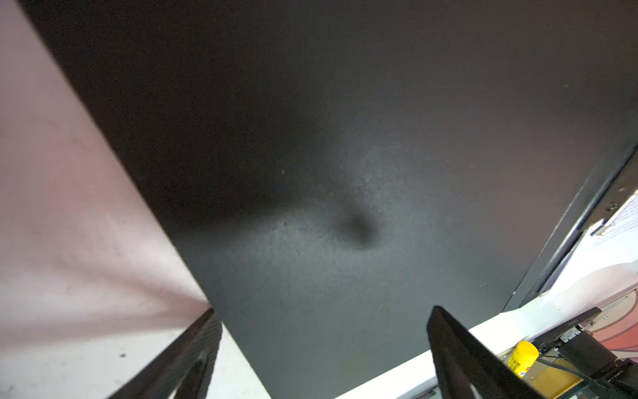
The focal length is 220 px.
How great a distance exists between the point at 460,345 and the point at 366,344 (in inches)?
4.09

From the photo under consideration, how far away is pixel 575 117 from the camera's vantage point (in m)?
0.11

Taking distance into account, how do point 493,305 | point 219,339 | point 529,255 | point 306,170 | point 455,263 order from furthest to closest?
point 493,305 → point 529,255 → point 455,263 → point 219,339 → point 306,170

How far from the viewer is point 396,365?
210 mm

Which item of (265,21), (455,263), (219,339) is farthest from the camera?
(455,263)

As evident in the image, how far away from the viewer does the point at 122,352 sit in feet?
0.29

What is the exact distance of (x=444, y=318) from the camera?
0.09 meters

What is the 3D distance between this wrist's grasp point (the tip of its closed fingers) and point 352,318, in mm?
49

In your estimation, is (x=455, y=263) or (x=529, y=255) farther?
(x=529, y=255)

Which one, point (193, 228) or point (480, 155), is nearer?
point (193, 228)

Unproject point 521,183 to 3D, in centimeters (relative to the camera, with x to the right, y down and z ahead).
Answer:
(10.9, -0.7, 12.2)

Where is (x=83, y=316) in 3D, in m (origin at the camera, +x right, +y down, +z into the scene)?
(-0.079, 0.038, 0.075)

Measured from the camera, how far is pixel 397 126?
0.257 feet

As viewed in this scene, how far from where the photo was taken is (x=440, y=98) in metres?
0.08

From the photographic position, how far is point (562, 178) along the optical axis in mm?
135

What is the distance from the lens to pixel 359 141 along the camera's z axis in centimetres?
7.7

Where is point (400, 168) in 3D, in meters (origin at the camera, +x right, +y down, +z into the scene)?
(0.032, -0.010, 0.089)

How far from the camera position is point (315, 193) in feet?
0.27

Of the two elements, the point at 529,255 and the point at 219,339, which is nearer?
the point at 219,339

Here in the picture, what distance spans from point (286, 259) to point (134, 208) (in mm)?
53

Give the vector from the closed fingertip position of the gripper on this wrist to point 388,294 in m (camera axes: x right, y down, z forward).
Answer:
(0.042, 0.005, 0.042)

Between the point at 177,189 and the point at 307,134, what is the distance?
4.1 centimetres

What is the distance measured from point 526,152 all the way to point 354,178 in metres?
0.09

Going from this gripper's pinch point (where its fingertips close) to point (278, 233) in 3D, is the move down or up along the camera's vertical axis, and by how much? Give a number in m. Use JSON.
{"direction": "up", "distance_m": 0.038}

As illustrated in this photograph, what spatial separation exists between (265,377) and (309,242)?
9.9 cm

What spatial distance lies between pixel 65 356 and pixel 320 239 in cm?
9.9

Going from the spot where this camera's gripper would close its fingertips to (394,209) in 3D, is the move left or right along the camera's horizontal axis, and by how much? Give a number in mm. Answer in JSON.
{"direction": "right", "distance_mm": 33}
